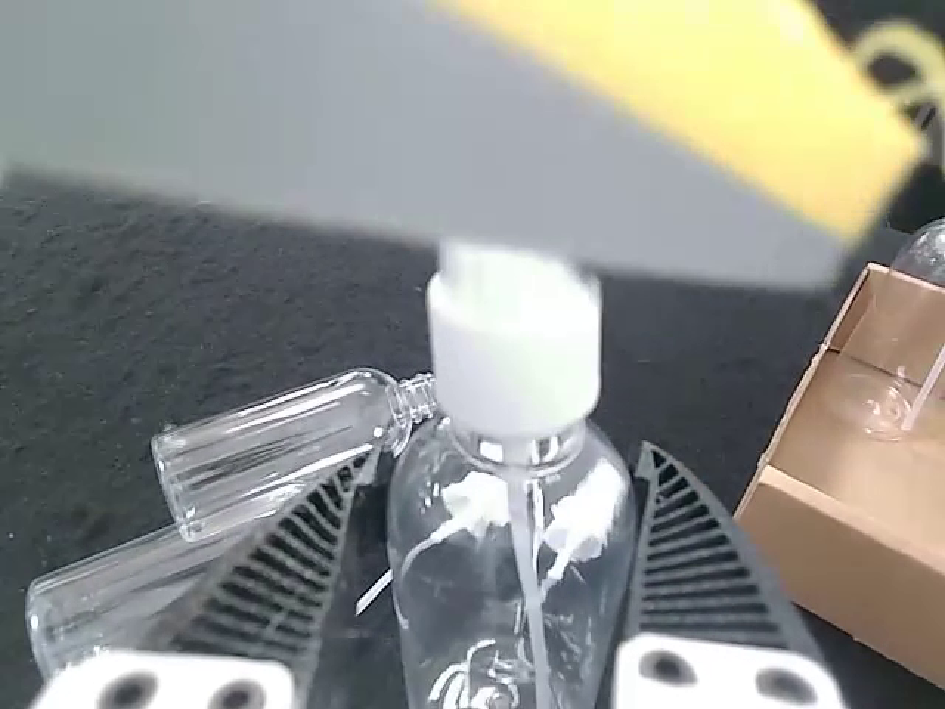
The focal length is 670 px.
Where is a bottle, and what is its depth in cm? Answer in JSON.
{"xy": [513, 510], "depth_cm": 10.4}
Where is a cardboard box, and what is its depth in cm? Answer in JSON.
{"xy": [842, 508], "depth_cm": 20.5}
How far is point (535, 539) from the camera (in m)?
0.105
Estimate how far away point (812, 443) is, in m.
0.288
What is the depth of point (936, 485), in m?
0.276
